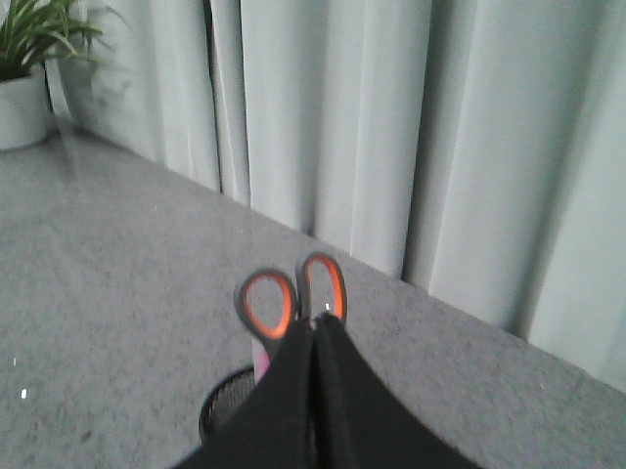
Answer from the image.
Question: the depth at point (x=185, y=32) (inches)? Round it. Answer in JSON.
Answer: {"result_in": 26}

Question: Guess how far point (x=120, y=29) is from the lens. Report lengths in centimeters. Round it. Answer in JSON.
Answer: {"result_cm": 78}

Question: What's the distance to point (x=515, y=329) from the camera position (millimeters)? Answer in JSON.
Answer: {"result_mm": 522}

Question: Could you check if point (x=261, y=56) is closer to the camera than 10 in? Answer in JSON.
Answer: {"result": false}

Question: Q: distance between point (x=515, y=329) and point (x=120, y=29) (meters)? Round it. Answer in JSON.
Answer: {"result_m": 0.73}

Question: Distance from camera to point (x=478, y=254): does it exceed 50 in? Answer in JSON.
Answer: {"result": false}

